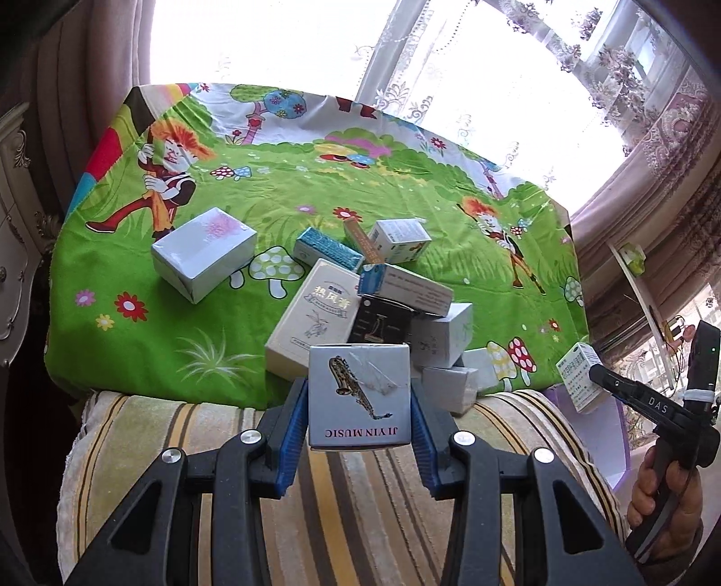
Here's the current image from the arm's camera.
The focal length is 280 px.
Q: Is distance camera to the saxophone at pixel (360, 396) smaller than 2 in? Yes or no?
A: no
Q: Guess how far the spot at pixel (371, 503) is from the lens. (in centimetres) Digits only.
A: 12.5
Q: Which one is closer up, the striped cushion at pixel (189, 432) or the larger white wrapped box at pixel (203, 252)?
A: striped cushion
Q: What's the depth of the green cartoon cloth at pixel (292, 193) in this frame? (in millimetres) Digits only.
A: 356
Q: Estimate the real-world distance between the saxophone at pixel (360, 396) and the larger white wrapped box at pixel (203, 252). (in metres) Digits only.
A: 0.200
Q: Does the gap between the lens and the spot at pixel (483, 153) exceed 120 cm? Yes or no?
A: no
